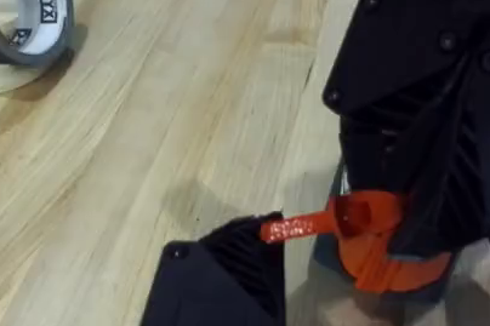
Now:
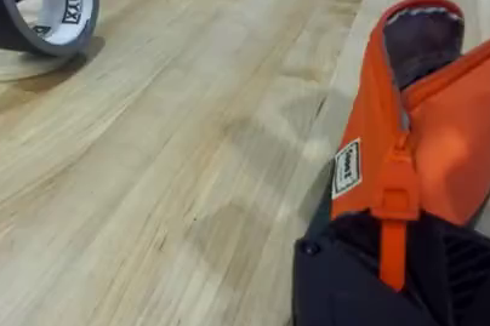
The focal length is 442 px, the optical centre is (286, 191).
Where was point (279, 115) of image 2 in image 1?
[268, 91]
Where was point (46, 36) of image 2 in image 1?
[29, 42]
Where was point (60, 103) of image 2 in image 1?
[57, 110]
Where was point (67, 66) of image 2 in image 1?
[56, 65]
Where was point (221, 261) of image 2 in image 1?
hidden
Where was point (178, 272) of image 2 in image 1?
hidden
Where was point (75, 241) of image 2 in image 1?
[96, 255]
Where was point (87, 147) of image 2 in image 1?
[91, 155]
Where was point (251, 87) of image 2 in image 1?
[238, 61]
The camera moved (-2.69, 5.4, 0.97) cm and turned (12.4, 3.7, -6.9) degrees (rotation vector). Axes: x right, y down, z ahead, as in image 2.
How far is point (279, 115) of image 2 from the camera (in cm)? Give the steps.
Match in image 1: (268, 91)
Lens distortion: small
Without the rotation = (268, 91) rotated by (-12.4, -3.7, 6.9) degrees = (246, 185)
Disparity in y = 185 - 115 = 70 px
Pixels from centre = 185 - 191 = -6 px
Depth = (focal length * move down - pixels from centre * move ahead) / disparity = (442 * 5.4 - (-6) * 0.97) / 70 = (2386.8 - (-5.82)) / 70 = 2392.62 / 70 = 34.2 cm
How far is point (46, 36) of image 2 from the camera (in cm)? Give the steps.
Match in image 1: (29, 42)
Lens distortion: small
Without the rotation = (29, 42) rotated by (-12.4, -3.7, 6.9) degrees = (19, 109)
Disparity in y = 109 - 36 = 73 px
Pixels from centre = 109 - 191 = -82 px
Depth = (focal length * move down - pixels from centre * move ahead) / disparity = (442 * 5.4 - (-82) * 0.97) / 73 = (2386.8 - (-79.54)) / 73 = 2466.34 / 73 = 33.8 cm
